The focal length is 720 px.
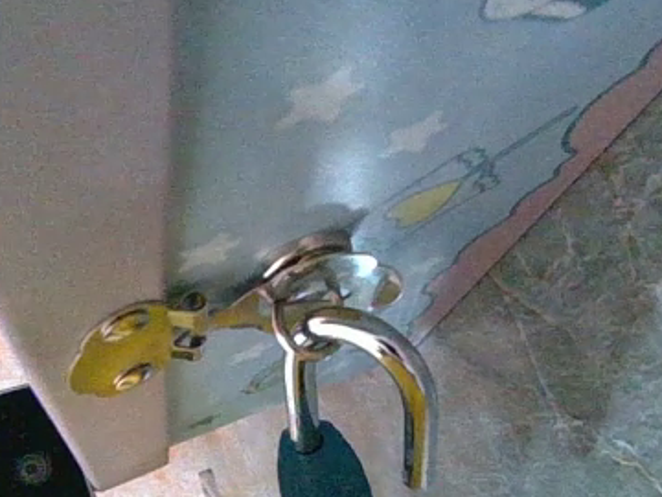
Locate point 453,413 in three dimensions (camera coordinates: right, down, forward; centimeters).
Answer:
(2.7, 3.6, 15.7)

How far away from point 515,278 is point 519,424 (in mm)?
31

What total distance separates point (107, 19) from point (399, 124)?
30mm

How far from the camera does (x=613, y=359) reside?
4.08 inches

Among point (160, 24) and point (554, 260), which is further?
point (554, 260)

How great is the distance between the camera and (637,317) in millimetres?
97

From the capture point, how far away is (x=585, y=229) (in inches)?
4.00

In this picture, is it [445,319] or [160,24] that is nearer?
[160,24]

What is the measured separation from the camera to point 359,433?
0.722ft

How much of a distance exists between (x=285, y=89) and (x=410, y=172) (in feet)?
0.076

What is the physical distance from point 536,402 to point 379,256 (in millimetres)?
51

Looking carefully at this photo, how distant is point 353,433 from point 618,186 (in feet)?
0.490

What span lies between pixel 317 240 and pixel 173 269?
0.016 metres

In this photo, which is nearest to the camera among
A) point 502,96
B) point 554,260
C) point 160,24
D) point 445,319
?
point 160,24

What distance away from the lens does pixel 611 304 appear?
10.1cm

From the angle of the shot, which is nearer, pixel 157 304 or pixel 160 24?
pixel 160 24

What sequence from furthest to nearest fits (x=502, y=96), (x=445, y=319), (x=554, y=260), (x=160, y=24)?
(x=445, y=319) > (x=554, y=260) > (x=502, y=96) > (x=160, y=24)

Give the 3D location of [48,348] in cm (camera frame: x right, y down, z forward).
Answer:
(-3.0, 1.1, 7.6)

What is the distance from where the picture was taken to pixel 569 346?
113 mm

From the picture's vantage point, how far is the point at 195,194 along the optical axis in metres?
0.061

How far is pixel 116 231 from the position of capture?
0.061 m

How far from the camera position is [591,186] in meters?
0.098

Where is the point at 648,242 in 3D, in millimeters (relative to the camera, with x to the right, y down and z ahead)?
(41, -1, 92)
